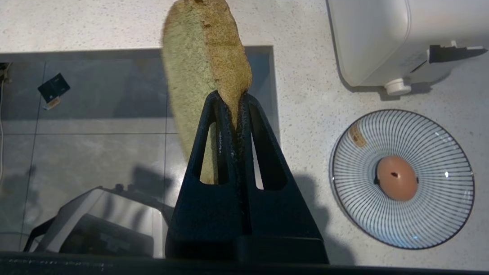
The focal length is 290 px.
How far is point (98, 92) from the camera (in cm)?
134.1
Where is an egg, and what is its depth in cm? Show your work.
Location: (396, 174)
Opposite edges: (383, 191), (410, 165)
Size in the image = √((410 − 383)² + (191 − 165)²) = 37 px
Physical size ≈ 4.6 cm
Depth = focal length × physical size / size in the image = 290 × 4.6 / 37 = 36.1 cm
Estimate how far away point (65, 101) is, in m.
1.337
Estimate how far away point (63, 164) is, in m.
1.265
